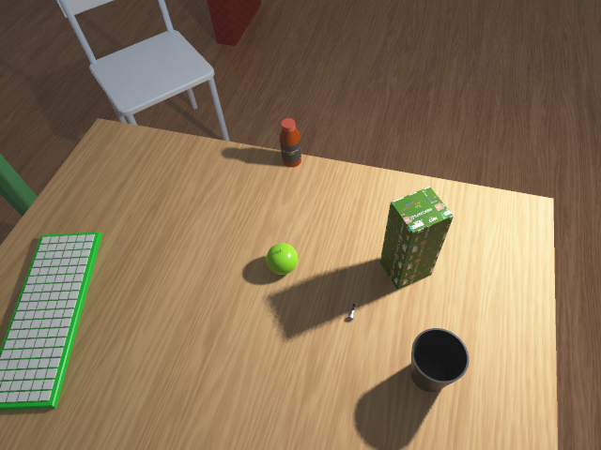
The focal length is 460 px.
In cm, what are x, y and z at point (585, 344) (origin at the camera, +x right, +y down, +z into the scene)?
(103.9, 43.6, 166.1)

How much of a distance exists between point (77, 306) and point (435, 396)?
0.678m

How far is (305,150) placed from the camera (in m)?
2.288

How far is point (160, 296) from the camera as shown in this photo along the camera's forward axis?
895 millimetres

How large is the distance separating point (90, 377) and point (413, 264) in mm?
609

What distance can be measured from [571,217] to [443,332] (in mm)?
1583

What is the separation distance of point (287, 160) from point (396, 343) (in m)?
0.475

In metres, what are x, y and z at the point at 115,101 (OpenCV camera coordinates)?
(-0.759, -0.508, 1.873)

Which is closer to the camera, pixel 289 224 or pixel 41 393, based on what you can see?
pixel 41 393

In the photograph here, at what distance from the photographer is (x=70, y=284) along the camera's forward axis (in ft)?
2.961

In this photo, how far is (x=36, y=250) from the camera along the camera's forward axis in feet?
3.140

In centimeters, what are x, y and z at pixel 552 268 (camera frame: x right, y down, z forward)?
(48.8, 8.5, 88.2)

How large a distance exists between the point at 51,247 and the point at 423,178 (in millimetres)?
819

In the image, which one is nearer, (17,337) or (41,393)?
(41,393)

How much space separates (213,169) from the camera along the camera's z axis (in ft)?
3.538

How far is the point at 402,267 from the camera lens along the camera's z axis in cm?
80.6

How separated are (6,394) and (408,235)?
0.736m

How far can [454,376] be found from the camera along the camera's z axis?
717 mm

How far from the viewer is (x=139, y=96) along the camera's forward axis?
1.885 metres

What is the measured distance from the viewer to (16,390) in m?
0.790
